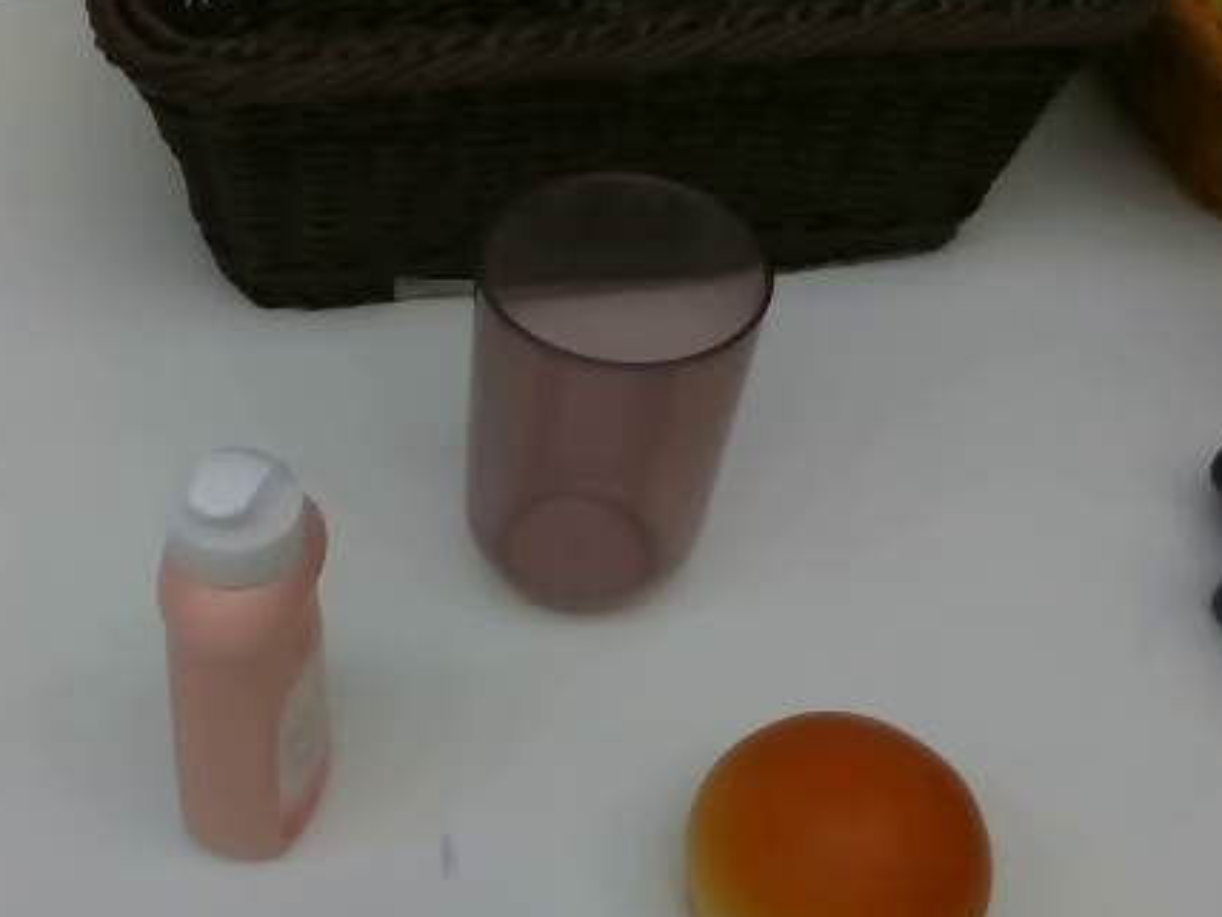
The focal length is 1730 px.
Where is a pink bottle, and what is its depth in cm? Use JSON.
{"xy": [249, 667], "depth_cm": 35.2}
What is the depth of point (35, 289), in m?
0.534
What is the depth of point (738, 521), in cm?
48.7
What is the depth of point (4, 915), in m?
0.408
